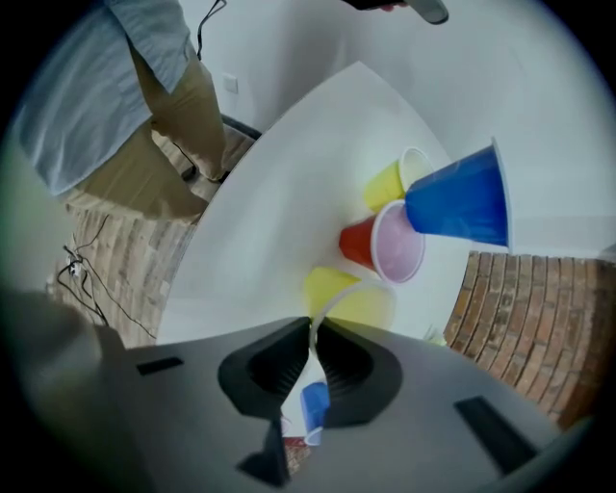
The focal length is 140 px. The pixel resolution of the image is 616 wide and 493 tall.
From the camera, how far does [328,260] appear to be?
0.574ft

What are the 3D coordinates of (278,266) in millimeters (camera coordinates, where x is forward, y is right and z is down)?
(155, -40, 23)

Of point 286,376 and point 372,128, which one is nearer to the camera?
point 286,376

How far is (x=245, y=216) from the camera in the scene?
0.139 meters

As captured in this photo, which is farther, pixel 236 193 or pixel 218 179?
pixel 218 179

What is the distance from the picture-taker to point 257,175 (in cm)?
13.9

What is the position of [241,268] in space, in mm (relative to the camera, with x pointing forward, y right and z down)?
(142, -78, 24)

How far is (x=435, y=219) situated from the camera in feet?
0.283

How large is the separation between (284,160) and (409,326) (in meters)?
0.377

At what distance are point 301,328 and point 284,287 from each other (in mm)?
74

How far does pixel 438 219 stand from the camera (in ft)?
0.275

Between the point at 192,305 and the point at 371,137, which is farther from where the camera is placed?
the point at 371,137

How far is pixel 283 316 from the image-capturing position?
16.1 cm

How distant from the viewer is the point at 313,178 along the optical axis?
0.160 meters

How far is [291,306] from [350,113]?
0.282m

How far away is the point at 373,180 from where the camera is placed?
162 millimetres

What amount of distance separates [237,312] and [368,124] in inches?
12.42
